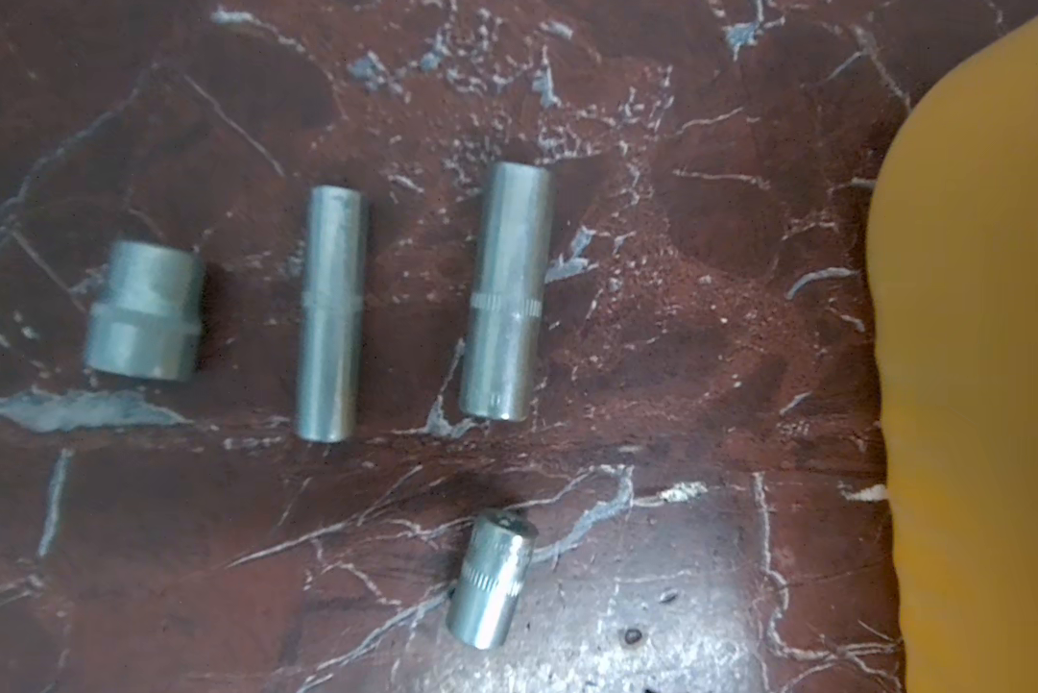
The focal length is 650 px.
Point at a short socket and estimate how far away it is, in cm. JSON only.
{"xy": [147, 312], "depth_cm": 11.7}
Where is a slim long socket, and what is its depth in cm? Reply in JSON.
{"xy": [339, 216], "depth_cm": 12.5}
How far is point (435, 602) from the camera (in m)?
0.146
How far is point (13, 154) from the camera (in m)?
0.126
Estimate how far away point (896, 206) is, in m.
0.131
